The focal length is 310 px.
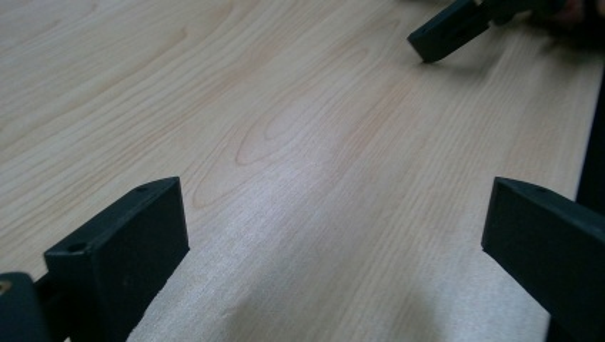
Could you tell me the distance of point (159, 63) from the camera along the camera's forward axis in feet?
0.69

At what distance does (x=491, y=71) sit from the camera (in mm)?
195

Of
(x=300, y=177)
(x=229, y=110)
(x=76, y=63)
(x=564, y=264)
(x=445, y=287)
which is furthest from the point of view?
(x=76, y=63)

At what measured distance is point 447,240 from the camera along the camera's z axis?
0.13m

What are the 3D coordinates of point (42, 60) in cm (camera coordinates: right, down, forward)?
(-18.3, -7.8, 21.6)

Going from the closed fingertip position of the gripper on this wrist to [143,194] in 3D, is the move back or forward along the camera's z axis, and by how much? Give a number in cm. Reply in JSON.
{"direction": "back", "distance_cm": 3.5}

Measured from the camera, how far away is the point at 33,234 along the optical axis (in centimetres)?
13.4

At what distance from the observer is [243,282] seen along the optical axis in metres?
0.12

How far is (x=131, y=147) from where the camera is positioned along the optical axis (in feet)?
0.54

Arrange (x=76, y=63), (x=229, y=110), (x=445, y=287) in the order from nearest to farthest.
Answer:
(x=445, y=287) → (x=229, y=110) → (x=76, y=63)

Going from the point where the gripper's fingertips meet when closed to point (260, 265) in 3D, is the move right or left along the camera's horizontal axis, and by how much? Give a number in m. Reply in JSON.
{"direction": "left", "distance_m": 0.026}

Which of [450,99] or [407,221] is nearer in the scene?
[407,221]

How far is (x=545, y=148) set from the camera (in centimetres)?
15.5

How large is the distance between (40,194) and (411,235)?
17.2 cm

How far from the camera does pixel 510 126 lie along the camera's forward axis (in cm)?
16.6

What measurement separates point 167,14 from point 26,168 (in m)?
0.16

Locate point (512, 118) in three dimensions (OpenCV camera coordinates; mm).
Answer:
(115, -29, 169)

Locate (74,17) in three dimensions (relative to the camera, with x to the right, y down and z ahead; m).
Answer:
(-0.187, -0.127, 0.253)

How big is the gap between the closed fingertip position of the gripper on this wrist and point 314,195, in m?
0.03

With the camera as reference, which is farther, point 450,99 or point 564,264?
point 450,99

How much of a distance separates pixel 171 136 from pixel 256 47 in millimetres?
94

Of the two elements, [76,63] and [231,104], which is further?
[76,63]

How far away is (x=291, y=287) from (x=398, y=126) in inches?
4.02

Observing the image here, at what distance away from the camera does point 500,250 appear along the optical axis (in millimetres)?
84

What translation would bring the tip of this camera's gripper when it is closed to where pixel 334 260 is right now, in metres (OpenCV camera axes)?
(0.003, 0.028, 0.010)

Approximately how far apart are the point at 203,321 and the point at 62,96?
0.17 metres
